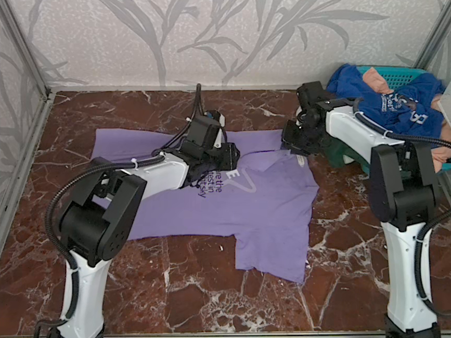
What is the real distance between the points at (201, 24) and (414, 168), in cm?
68.8
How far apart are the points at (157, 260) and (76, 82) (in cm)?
67.5
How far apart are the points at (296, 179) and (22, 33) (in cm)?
87.1
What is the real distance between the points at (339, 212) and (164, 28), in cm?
69.7
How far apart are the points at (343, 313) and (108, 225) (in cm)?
57.1
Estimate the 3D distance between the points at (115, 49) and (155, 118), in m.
0.24
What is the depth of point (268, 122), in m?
1.16
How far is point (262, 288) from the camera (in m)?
0.85
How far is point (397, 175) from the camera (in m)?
0.61
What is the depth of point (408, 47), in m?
1.17
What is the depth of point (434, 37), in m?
1.10
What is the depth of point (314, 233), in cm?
93.5
